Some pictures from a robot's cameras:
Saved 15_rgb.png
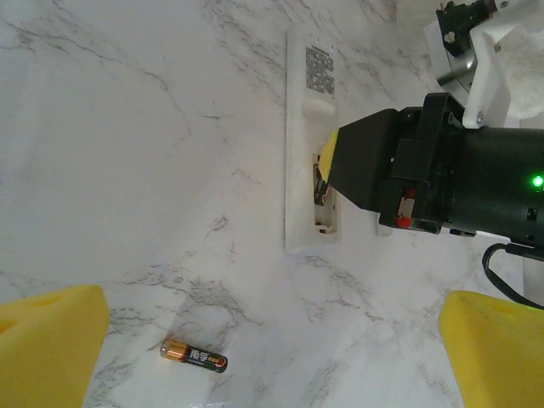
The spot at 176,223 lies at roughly 202 mm from the camera.
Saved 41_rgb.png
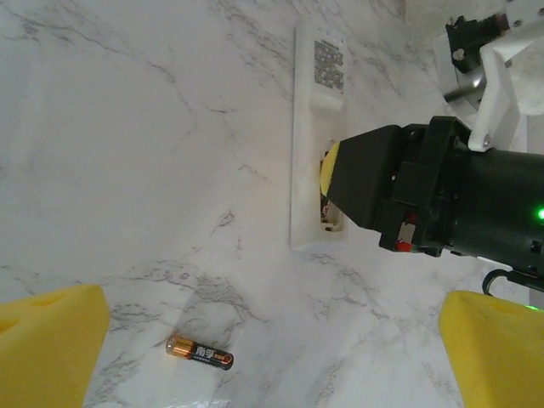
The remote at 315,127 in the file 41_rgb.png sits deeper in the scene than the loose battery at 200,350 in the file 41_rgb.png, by 56 mm.
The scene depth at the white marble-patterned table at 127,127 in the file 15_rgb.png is 188 mm.
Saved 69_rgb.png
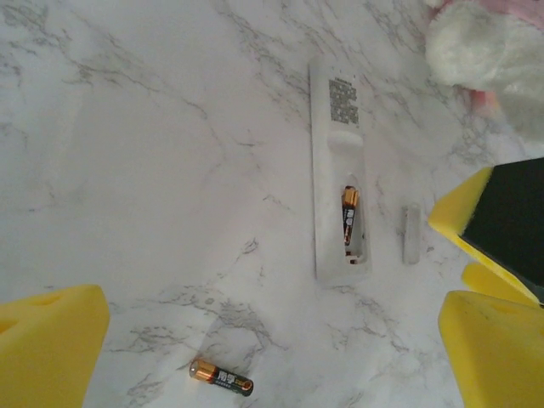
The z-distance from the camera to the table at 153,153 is 194 mm.
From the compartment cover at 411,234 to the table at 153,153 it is 252 mm.
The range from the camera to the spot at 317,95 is 261 mm.
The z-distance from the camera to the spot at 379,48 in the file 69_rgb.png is 337 mm.
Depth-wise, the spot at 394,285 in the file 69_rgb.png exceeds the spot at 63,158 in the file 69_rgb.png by 146 mm.
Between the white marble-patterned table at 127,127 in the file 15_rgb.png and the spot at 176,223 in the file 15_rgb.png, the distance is 61 mm.
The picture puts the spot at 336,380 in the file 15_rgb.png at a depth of 278 mm.
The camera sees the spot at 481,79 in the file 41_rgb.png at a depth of 168 mm.
